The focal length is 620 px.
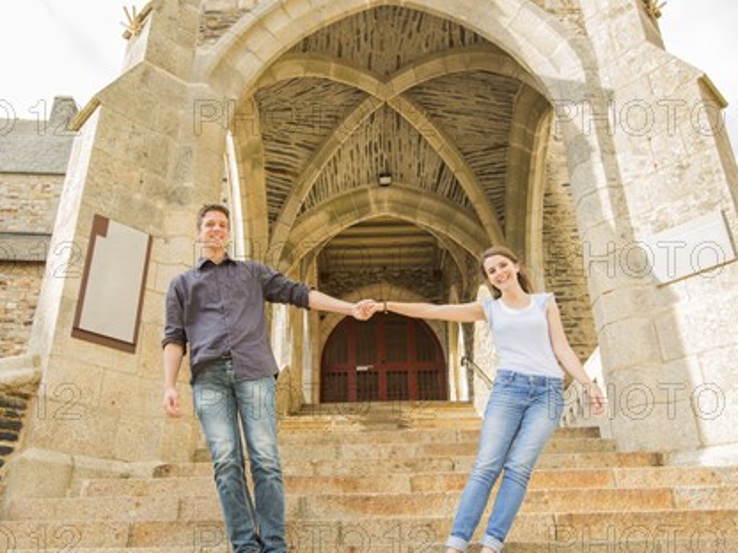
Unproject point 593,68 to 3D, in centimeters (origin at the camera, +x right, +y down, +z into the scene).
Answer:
(230, -213, 649)

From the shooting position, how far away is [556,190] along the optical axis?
39.2 feet

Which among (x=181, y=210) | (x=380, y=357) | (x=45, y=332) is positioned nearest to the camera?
(x=45, y=332)

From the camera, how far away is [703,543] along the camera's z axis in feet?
8.10

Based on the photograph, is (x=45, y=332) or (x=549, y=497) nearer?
(x=549, y=497)

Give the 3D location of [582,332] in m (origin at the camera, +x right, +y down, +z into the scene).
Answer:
(3.69, 0.97, 10.68)

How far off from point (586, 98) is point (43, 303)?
536 cm

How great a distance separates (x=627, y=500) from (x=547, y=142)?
7.77 meters

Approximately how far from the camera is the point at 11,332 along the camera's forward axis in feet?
41.5

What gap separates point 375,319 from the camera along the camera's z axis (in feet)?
54.5

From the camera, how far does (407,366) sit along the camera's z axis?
15.9 m

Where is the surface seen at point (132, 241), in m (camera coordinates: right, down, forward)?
(-2.03, -0.29, 5.35)

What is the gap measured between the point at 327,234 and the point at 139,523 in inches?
379

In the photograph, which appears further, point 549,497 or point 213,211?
point 549,497

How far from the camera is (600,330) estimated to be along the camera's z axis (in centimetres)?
546

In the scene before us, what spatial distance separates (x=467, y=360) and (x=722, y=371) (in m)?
8.29

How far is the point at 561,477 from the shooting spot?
3702 mm

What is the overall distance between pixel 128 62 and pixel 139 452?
4062mm

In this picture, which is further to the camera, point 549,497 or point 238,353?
point 549,497

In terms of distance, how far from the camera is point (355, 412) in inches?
392

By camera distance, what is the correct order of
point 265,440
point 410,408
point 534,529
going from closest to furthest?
point 265,440 < point 534,529 < point 410,408

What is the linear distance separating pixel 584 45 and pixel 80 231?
528 centimetres

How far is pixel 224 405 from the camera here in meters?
2.35
